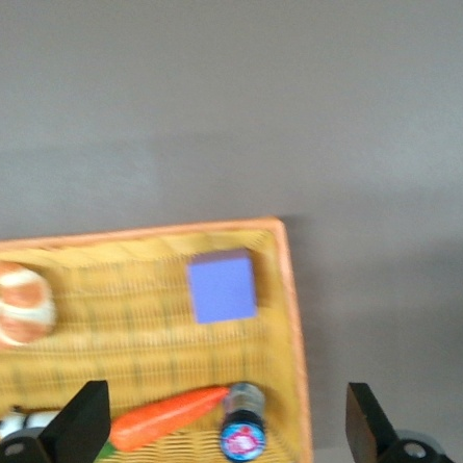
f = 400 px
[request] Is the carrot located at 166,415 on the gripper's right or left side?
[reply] left
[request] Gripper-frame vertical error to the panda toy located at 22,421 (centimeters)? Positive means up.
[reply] -15.2
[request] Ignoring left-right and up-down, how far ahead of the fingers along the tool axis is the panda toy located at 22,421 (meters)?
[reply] 0.275
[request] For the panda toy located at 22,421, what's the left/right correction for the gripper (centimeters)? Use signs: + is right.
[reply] -25.1
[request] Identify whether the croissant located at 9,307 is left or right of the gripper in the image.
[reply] left
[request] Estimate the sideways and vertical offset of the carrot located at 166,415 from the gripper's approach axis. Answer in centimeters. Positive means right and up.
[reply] -8.7, -14.5
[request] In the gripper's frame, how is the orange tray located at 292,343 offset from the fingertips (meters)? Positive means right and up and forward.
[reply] 0.049, -0.047, 0.233
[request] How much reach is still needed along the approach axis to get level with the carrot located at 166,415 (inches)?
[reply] 10.9
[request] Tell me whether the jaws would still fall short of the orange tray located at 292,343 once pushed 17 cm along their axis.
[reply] yep
